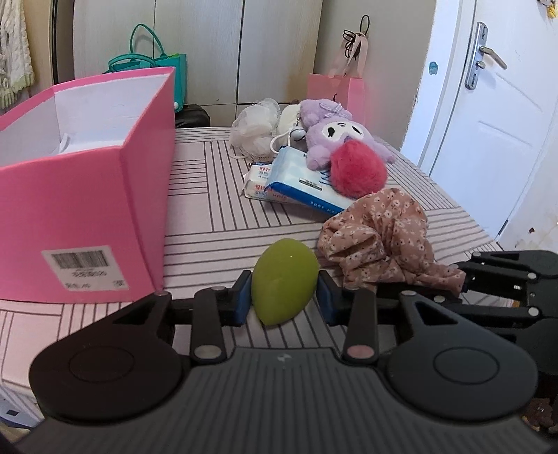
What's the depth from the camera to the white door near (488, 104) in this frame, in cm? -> 58.7 cm.
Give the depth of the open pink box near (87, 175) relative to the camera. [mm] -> 88 mm.
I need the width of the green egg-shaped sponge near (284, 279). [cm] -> 3.9 cm.
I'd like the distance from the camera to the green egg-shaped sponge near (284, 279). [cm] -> 14.1 cm.
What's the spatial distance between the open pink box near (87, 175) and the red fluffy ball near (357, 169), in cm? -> 19.9 cm.
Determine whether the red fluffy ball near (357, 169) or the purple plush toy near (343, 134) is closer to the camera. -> The red fluffy ball.
